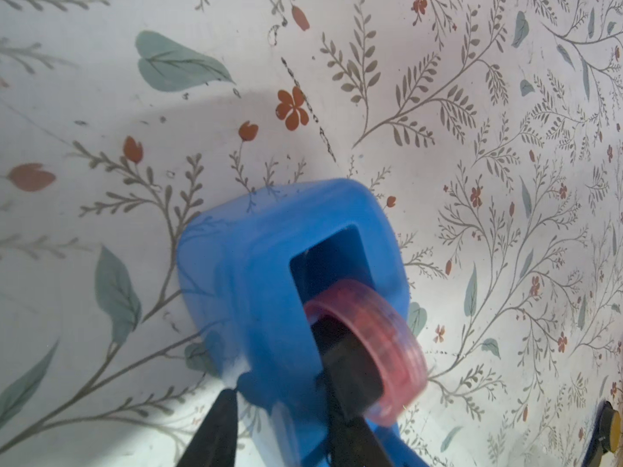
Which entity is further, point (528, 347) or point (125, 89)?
point (528, 347)

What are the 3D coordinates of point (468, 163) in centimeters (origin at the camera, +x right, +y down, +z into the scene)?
(9.9, -4.2, 19.4)

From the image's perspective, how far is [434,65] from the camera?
17.5 cm

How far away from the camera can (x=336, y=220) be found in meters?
0.080

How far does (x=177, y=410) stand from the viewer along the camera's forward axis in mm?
97

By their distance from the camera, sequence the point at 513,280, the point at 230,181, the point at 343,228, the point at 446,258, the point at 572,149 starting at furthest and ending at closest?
the point at 572,149
the point at 513,280
the point at 446,258
the point at 230,181
the point at 343,228

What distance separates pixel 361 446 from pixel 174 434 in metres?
0.069

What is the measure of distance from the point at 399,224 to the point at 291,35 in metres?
0.099

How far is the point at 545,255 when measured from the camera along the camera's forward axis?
0.839 feet

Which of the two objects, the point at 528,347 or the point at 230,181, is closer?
the point at 230,181

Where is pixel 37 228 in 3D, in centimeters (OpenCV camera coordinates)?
(-7.8, -0.1, 7.6)

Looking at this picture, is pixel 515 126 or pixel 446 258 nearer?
pixel 446 258

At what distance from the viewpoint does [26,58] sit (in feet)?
0.247

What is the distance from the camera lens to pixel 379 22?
151 millimetres

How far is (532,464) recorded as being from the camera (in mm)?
250

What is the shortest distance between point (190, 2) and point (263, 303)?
101 millimetres

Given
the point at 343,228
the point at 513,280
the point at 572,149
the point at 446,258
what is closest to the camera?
the point at 343,228

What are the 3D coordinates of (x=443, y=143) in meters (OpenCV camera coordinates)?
(0.077, -0.050, 0.180)

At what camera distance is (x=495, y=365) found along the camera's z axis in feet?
0.706

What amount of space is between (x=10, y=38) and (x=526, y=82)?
0.986 ft

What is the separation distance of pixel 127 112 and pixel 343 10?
4.23 inches

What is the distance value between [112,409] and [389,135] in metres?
0.159

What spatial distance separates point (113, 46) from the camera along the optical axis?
8.7cm
